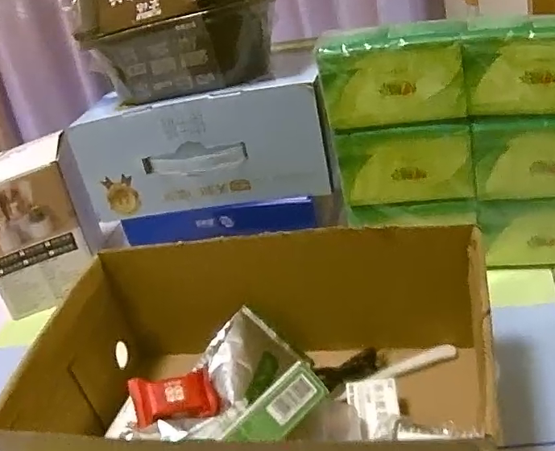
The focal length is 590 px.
Prompt: From where this photo was taken, how far away is the spot at (382, 322) in centimeters? Digits only.
Response: 51.0

Prompt: How far into the scene is the spot at (435, 125), counting from the camera in centimeters? Digits only.
Response: 54.9

Prompt: Checking: how far is the spot at (442, 203) from my camera right now in centimeters? Digits only.
Response: 58.2

Prompt: Please give distance of the spot at (388, 393) from the spot at (275, 161). In centimeters, please. Digits only.
Response: 27.2

Prompt: What is the depth value of the spot at (388, 393) in centimeters? Digits only.
Response: 45.0

